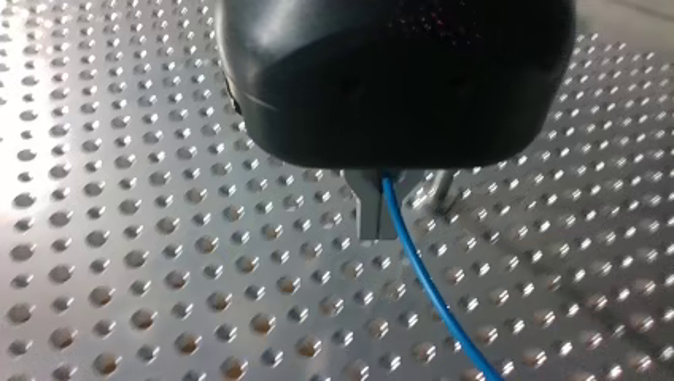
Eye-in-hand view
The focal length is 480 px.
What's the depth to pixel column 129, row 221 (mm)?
212 mm
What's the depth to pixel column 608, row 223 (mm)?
242 mm
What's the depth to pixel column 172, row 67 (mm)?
282 mm
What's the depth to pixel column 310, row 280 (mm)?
204 mm
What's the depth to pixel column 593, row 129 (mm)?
287 mm
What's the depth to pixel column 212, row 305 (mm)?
192 mm
